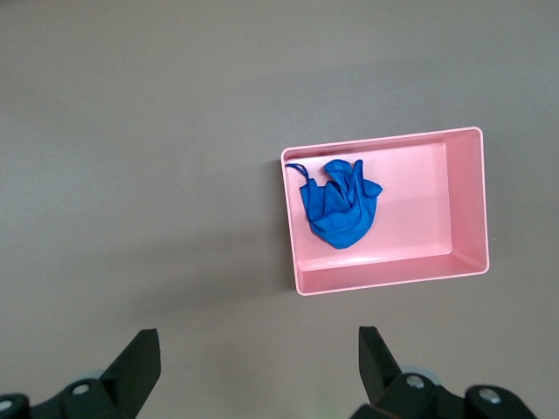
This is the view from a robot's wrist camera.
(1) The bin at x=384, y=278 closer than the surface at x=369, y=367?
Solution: no
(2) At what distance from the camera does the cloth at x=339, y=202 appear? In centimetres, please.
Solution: ~62 centimetres
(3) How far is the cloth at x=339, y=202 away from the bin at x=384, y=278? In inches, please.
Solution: ~6 inches
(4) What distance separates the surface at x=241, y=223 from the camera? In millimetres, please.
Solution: ~639 millimetres
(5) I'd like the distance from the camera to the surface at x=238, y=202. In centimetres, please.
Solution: ~63 centimetres
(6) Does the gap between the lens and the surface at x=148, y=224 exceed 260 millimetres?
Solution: yes
